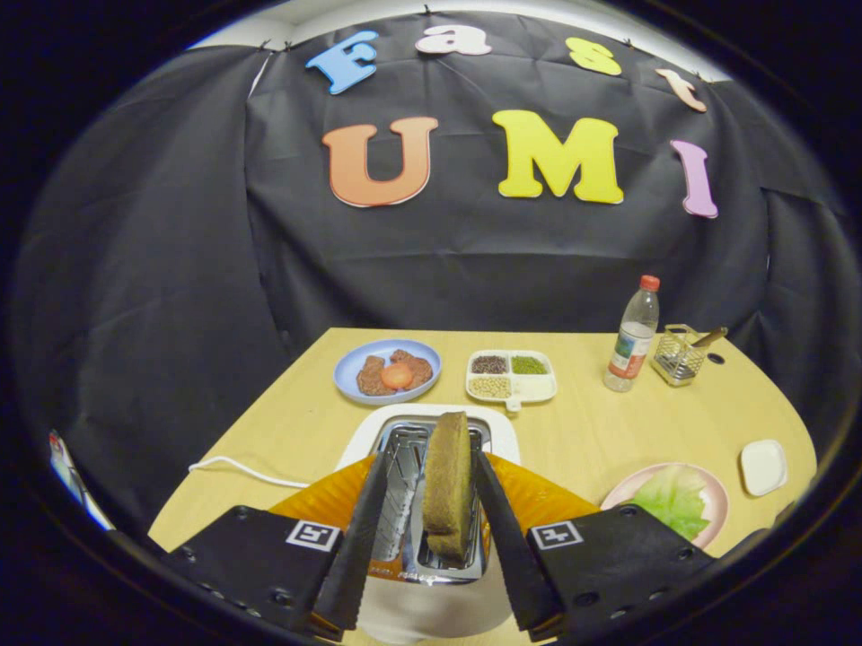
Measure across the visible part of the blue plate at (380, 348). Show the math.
Physical size ~ 19.5 cm
Opposite edges: (334, 379), (440, 364)
Size in the image = sqrt((440 - 334)**2 + (379 - 364)**2) = 107 px
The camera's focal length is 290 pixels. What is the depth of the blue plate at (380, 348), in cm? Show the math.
Depth = focal length * physical size / size in the image = 290 * 19.5 / 107 = 52.9 cm
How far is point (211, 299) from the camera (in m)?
0.541
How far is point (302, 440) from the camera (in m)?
0.358
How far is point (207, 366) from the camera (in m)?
0.538
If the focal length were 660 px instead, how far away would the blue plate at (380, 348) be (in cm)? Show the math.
Depth = focal length * physical size / size in the image = 660 * 19.5 / 107 = 120.3 cm
